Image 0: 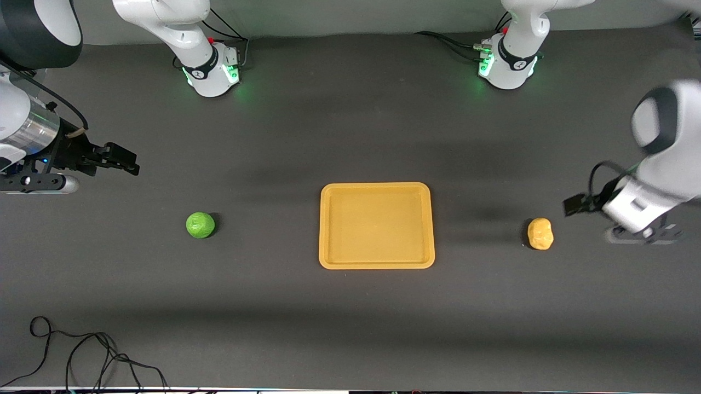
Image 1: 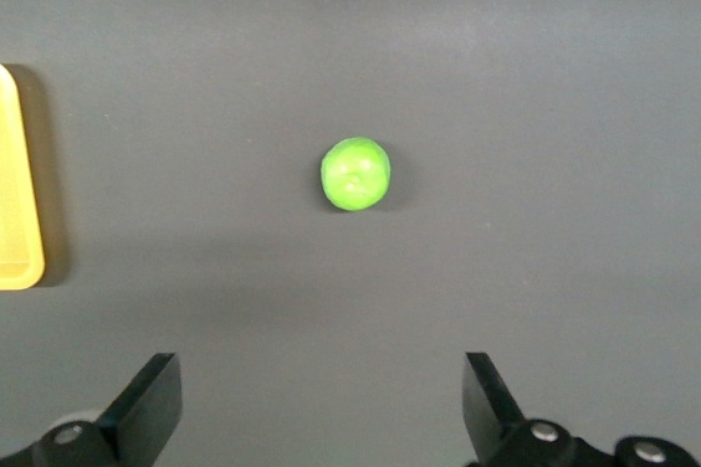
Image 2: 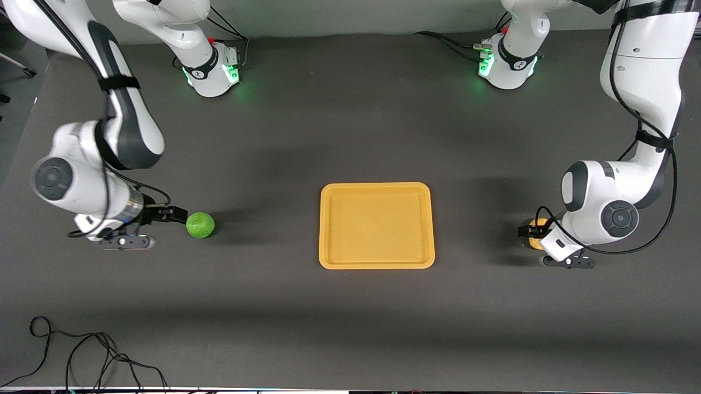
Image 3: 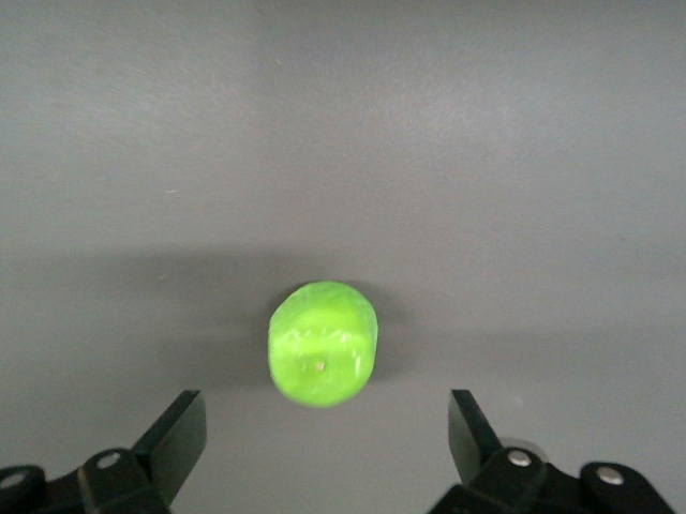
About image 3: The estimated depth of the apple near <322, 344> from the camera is 23.4 cm.
